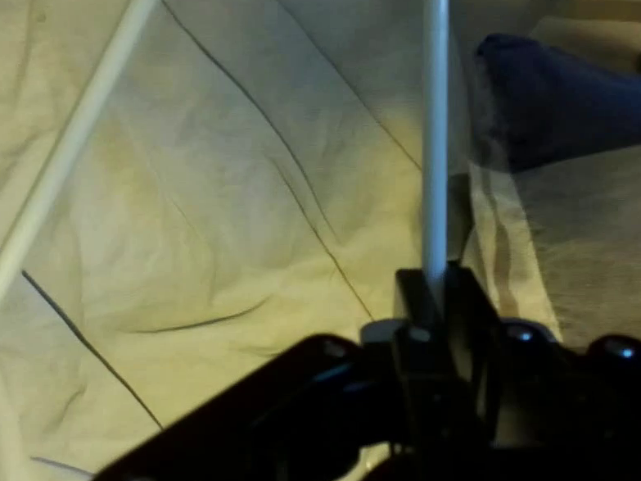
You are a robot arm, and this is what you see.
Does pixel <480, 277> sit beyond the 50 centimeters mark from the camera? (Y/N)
N.
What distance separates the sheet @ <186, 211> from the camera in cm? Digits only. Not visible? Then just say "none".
35.7
